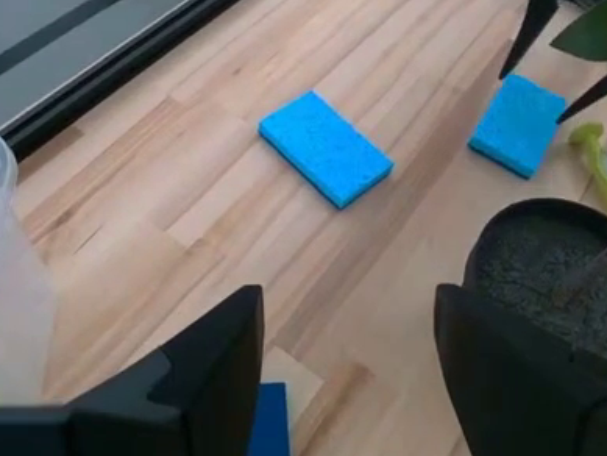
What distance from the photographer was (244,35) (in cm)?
49.9

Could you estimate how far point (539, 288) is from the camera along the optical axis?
30.0 centimetres

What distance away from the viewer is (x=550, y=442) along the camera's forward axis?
2.54 inches

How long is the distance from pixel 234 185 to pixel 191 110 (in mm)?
88

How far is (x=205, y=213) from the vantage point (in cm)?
39.6

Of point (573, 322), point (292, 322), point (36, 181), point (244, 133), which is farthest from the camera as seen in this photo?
point (244, 133)

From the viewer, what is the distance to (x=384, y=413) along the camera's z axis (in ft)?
1.103

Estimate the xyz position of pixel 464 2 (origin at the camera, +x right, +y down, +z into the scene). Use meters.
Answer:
(0.182, -0.255, 0.564)

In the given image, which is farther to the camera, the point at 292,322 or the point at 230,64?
the point at 230,64

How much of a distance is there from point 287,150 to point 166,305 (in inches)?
6.19

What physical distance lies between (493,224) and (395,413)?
0.140 meters

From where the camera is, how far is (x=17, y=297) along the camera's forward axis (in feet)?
0.930

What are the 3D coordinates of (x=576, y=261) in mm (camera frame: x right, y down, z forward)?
(170, 21, 312)

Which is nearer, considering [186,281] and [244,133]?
[186,281]

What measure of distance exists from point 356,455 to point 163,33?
394mm

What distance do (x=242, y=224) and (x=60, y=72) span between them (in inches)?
56.05

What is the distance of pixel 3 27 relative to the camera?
1.613m

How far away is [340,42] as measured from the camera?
50.8cm

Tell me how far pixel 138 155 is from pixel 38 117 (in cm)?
8.4

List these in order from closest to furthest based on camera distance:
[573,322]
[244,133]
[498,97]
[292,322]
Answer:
[573,322] → [292,322] → [244,133] → [498,97]

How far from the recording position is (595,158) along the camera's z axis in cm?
44.5

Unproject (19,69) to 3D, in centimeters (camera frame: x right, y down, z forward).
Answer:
(-86.7, -48.4, 153.2)
